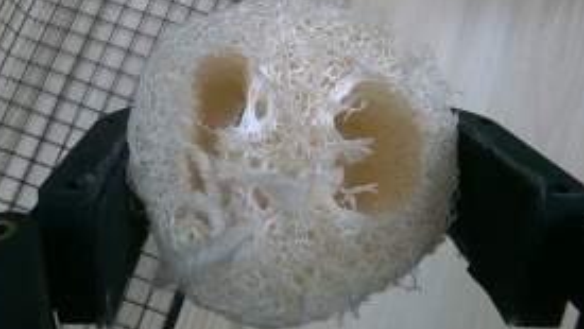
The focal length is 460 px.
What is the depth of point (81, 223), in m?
0.067
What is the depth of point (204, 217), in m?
0.077
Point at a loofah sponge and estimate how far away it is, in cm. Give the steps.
Pixel: (292, 124)
Endpoints: (130, 163), (455, 163)
Apparent size = 455 - 130 = 325 px
Physical size ≈ 5.9 cm
Depth = focal length × physical size / apparent size = 460 × 5.9 / 325 = 8.4 cm
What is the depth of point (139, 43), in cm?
27.7
